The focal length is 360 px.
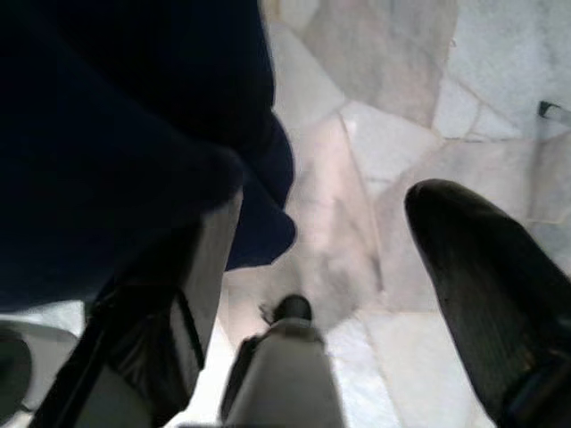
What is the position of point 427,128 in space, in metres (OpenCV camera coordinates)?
(0.255, -0.144, 0.648)

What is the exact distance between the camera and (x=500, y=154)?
2.121 ft

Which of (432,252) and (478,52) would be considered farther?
(478,52)

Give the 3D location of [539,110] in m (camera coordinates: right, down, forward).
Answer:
(0.458, -0.179, 0.650)

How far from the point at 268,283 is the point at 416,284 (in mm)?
259

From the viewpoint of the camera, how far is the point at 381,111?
2.128ft

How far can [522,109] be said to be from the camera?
0.651m

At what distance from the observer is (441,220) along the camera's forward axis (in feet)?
0.278

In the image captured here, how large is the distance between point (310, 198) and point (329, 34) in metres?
0.299

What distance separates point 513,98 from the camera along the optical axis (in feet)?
2.140

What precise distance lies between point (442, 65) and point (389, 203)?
271 mm

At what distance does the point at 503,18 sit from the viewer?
66.1cm

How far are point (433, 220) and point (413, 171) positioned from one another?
0.592 metres

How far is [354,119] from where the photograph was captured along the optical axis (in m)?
0.648

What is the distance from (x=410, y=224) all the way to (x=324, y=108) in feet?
1.893

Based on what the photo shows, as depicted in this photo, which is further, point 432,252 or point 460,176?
point 460,176

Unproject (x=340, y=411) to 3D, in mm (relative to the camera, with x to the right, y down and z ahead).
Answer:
(30, 110, 196)

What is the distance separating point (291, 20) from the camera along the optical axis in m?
0.649

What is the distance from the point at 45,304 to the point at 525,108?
77.8 centimetres

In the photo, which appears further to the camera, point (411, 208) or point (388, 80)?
point (388, 80)

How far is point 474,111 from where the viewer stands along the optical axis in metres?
0.650
